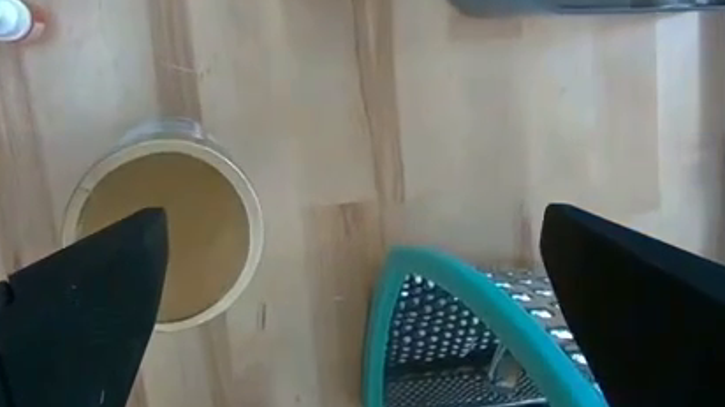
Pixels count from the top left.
> Would a depth camera at this viewpoint give the teal-framed grater @ column 486, row 353 a greater depth reading than the brown cup @ column 206, row 235?
yes
> If this photo were printed on clear film and viewed from the front, would the teal-framed grater @ column 486, row 353 be on the left or right of the brown cup @ column 206, row 235?
right
> Suppose a fan blew on the teal-framed grater @ column 486, row 353 from the side that faces the centre of the picture. Which way would it get pushed, right or left?
right
> To push the brown cup @ column 206, row 235 off the nearer of the photo's left and right edges, which side of it do I poke, left or right?
right
